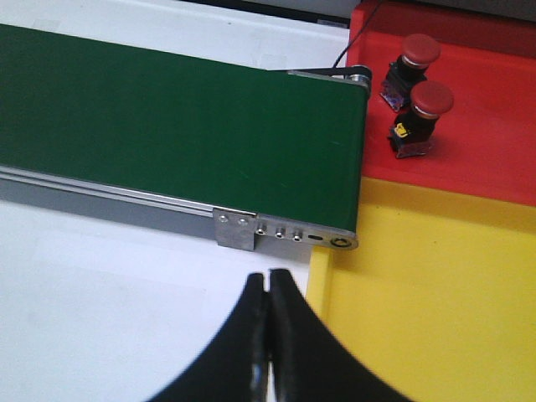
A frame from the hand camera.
Is the red plastic tray located at x=482, y=154 most distant from the left or right edge of the photo? Format: JSON
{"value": "left"}
With columns numbered from the right edge, is the column shift that would bring the yellow tray located at x=430, y=303 to the centre negative or positive? Format: JSON
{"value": "positive"}
